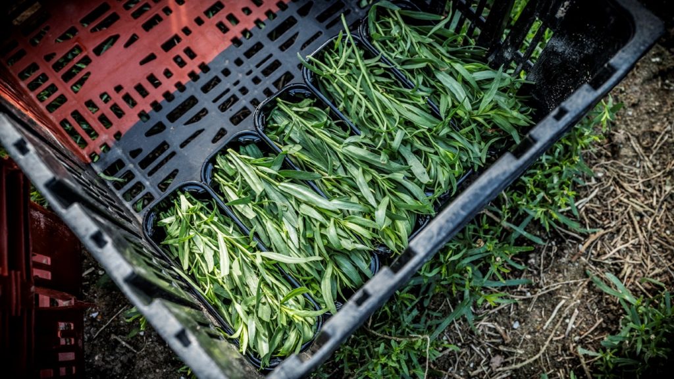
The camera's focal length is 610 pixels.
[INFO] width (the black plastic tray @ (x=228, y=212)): 9 centimeters
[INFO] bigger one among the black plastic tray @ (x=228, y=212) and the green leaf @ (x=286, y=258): the black plastic tray
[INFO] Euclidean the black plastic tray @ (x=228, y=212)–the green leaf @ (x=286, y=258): 9 centimeters
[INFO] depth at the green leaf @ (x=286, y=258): 59 centimeters
